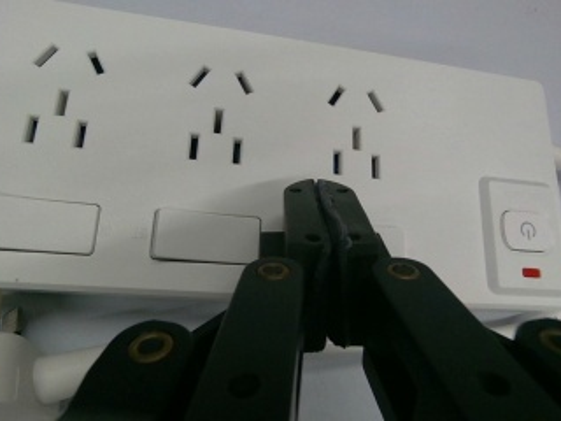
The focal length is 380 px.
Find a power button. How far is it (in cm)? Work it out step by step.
Location: (528, 232)
Edge pixels: (527, 213), (527, 251)
Size in the image = 251 - 213 = 38 px
Real size ~ 1.3 cm
Distance = focal length * real size / size in the image = 380 * 1.3 / 38 = 13.0 cm
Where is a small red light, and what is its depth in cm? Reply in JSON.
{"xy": [530, 272], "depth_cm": 12.1}
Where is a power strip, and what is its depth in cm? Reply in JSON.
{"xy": [123, 128], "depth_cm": 10.9}
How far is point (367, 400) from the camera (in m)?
0.127
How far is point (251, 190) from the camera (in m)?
0.112
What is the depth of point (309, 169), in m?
0.117
